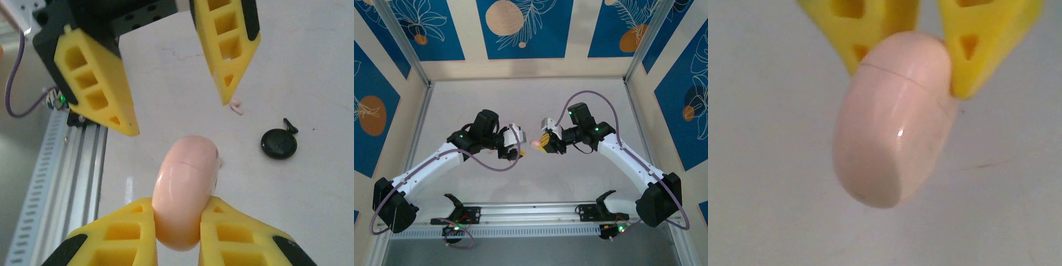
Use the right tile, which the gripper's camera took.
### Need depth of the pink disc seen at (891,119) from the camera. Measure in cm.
About 8.5 centimeters.

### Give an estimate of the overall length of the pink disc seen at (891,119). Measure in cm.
About 4.4 centimeters.

